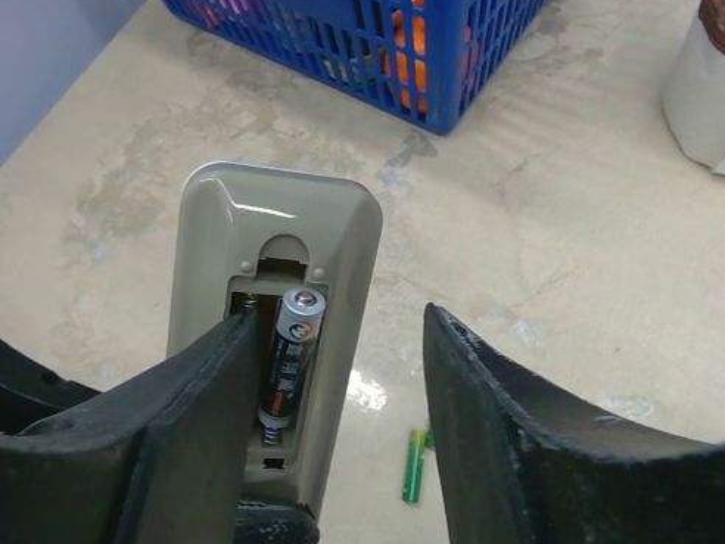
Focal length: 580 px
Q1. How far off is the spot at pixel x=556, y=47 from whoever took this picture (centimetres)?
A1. Approximately 49 cm

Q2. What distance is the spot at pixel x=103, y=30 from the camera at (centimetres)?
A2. Approximately 61 cm

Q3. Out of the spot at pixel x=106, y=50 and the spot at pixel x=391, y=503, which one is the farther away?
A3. The spot at pixel x=106, y=50

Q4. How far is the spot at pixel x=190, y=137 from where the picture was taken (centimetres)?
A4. Approximately 51 cm

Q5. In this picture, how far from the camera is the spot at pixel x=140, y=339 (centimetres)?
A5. Approximately 44 cm

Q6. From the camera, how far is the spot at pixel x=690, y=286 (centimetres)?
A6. Approximately 40 cm

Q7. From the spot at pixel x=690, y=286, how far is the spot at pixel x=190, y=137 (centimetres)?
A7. Approximately 41 cm

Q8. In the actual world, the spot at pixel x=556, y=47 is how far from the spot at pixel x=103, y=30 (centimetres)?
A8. Approximately 47 cm

